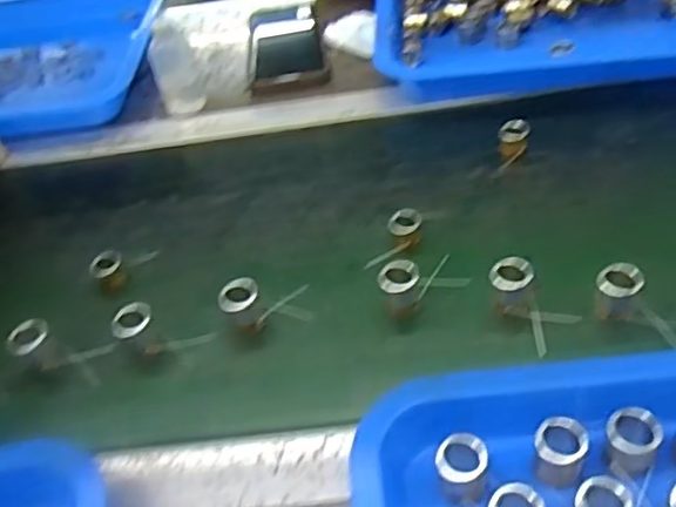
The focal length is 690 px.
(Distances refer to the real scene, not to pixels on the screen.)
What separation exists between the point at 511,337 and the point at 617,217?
0.123 meters

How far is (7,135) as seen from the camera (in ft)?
2.023

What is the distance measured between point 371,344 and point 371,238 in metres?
0.092

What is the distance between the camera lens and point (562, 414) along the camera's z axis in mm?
344

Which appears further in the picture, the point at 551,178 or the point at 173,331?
the point at 551,178

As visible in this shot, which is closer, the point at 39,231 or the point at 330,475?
the point at 330,475

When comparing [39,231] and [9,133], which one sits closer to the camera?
[39,231]

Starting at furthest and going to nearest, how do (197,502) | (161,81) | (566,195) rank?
(161,81), (566,195), (197,502)

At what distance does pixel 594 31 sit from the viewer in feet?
2.105

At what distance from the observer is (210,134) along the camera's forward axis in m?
0.605

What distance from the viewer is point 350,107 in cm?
59.6

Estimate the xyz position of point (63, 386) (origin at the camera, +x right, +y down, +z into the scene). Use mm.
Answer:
(-170, 83, 430)

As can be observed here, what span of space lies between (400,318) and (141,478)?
17.7 centimetres

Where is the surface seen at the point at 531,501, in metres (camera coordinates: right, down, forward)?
(0.086, 0.110, 0.307)

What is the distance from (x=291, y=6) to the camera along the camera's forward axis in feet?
2.504

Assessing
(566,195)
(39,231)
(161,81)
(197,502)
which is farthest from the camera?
(161,81)

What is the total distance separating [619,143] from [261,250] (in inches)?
11.08

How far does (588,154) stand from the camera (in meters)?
0.520

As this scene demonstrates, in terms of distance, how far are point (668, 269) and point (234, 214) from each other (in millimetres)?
305

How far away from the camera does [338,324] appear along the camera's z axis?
43.9 centimetres

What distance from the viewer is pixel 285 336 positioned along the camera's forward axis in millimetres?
436

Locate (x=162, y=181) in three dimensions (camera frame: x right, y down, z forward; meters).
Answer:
(-0.145, -0.060, 0.572)

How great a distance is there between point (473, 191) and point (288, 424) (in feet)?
0.733
